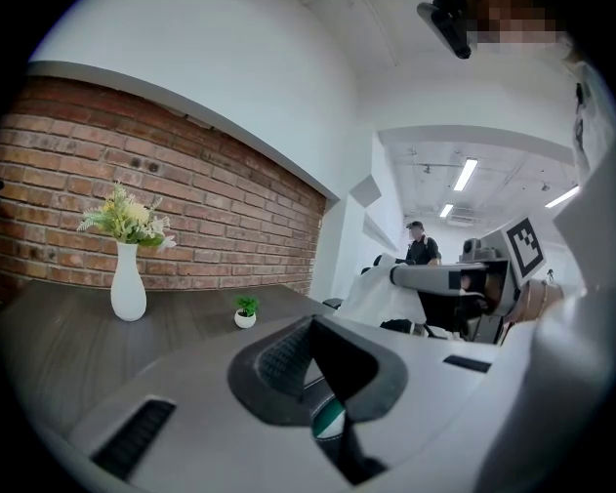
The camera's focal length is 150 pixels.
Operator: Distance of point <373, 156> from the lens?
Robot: 38.5 in
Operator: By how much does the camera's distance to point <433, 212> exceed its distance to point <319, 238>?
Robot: 110.2 in
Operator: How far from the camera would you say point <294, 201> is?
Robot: 35.5 in
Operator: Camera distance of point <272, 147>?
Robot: 22.4 in
